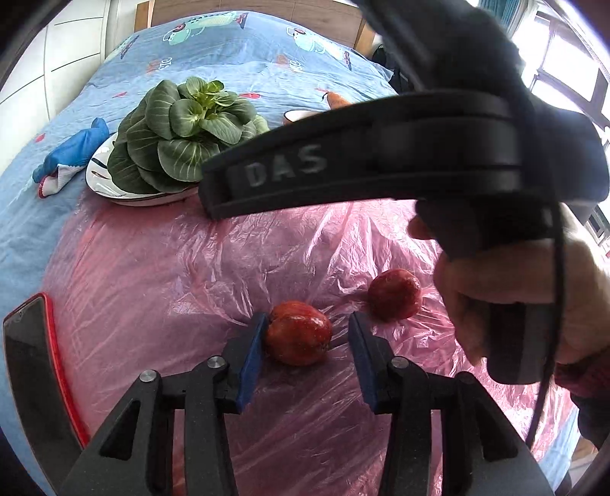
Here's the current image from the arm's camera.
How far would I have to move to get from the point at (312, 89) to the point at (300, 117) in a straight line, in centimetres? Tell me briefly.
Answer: About 28.5 cm.
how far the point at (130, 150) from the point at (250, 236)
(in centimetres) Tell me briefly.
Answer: 10.7 cm or so.
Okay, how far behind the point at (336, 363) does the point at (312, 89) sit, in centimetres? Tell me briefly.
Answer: 36.2 cm, approximately.
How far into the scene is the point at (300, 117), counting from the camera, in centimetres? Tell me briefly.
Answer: Maybe 29.2 cm.
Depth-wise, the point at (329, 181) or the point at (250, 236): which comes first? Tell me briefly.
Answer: It looks like the point at (329, 181) is nearer.
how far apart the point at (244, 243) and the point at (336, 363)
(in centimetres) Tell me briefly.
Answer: About 8.9 cm, straight-line.
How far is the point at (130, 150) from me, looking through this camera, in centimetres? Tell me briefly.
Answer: 11.3 cm or so.
